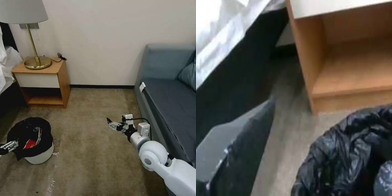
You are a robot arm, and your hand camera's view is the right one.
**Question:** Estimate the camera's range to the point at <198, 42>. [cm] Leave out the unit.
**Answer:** 45.9

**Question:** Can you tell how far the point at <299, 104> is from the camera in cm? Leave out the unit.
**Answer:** 99.6

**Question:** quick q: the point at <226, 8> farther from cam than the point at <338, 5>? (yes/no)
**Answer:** No.

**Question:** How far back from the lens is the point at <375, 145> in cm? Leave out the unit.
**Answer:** 39.9

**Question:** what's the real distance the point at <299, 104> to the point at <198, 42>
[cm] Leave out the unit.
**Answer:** 57.2

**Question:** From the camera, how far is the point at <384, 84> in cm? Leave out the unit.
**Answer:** 78.0

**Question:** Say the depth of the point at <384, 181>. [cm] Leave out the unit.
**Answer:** 38.0

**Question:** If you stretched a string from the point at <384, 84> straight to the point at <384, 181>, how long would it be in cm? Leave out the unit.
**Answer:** 44.8

